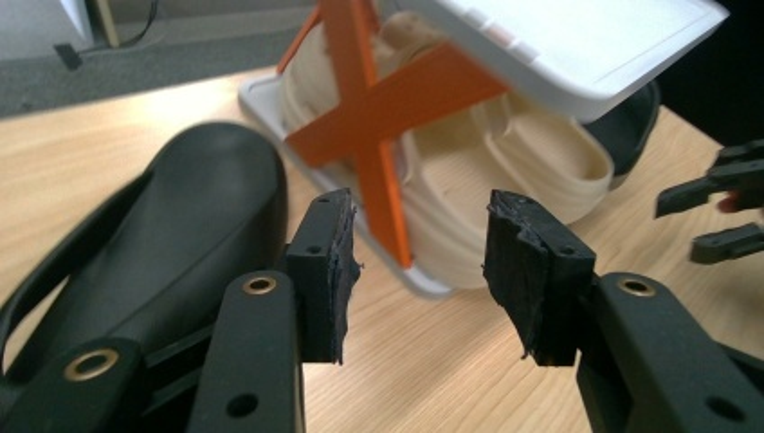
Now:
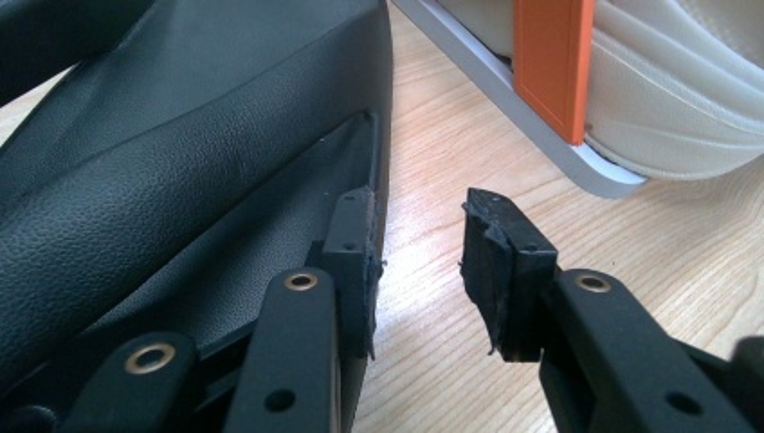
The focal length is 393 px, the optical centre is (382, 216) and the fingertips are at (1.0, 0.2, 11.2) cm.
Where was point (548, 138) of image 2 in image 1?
[391, 264]
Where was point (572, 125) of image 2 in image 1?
[401, 256]
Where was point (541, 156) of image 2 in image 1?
[389, 275]
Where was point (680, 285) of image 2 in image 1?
[473, 356]
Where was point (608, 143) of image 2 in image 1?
[426, 268]
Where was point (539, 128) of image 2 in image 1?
[386, 257]
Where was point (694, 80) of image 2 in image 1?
[455, 238]
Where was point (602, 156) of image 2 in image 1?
[424, 275]
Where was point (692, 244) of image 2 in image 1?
[485, 327]
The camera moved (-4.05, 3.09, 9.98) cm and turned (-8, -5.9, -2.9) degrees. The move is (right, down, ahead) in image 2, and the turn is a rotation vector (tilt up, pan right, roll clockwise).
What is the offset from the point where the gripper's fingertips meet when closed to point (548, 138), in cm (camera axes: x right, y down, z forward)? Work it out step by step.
Same point in image 1: (391, 264)
Lens distortion: small
Without the rotation = (391, 264) rotated by (8, 5.9, 2.9) degrees = (431, 210)
Parallax in x = 431 - 548 = -117 px
Pixels from centre = 431 - 382 = 49 px
Depth = (focal length · move right - pixels from centre · move ahead) / parallax = (393 · (-4.05) - 49 · 9.98) / (-117) = (-1591.65 - 489.02) / (-117) = -2080.67 / (-117) = 17.8 cm
Right of the camera = (x - centre x) · depth / focal length = (548 - 382) · 17.8 / 393 = 7.5 cm
Down from the camera = (y - centre y) · depth / focal length = (138 - 216) · 17.8 / 393 = -3.5 cm
From the fingertips = (right, down, depth) - fingertips = (7.5, -3.5, 17.8) - (1.0, 0.2, 11.2) = (6.5, -3.7, 6.6) cm
Between the fingers? no
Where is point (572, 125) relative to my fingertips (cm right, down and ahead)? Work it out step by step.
Same point in image 1: (401, 256)
Lens distortion: small
Without the rotation = (401, 256) rotated by (8, 5.9, 2.9) degrees = (441, 203)
Parallax in x = 441 - 572 = -131 px
Pixels from centre = 441 - 382 = 59 px
Depth = (focal length · move right - pixels from centre · move ahead) / parallax = (393 · (-4.05) - 59 · 9.98) / (-131) = (-1591.65 - 588.82) / (-131) = -2180.47 / (-131) = 16.6 cm
Right of the camera = (x - centre x) · depth / focal length = (572 - 382) · 16.6 / 393 = 8.0 cm
Down from the camera = (y - centre y) · depth / focal length = (125 - 216) · 16.6 / 393 = -3.8 cm
From the fingertips = (right, down, depth) - fingertips = (8.0, -3.8, 16.6) - (1.0, 0.2, 11.2) = (7.0, -4.0, 5.4) cm
Between the fingers? no
